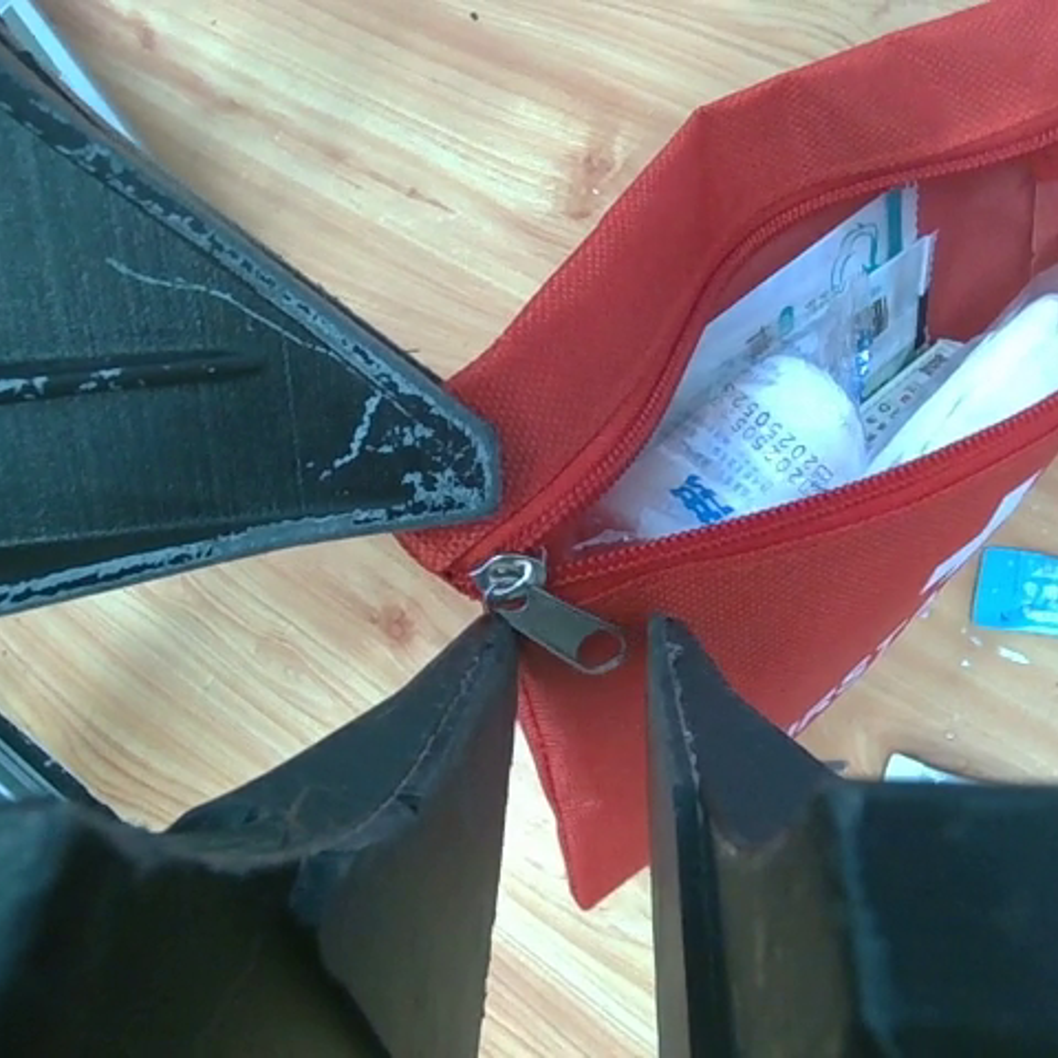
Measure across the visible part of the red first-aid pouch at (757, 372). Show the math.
Actual size ≈ 8.8 cm
Edge pixels: (597, 227), (964, 560)
Size in the image = √((964 − 597)² + (560 − 227)²) = 496 px
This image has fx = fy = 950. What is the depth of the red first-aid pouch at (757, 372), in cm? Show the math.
Distance from the camera = focal length × actual size / size in the image = 950 × 8.8 / 496 = 16.9 cm
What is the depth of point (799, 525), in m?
0.147
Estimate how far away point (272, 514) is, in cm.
11.9
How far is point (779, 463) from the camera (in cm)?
17.2
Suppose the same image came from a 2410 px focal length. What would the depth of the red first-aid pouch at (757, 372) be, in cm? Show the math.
Distance from the camera = focal length × actual size / size in the image = 2410 × 8.8 / 496 = 42.8 cm
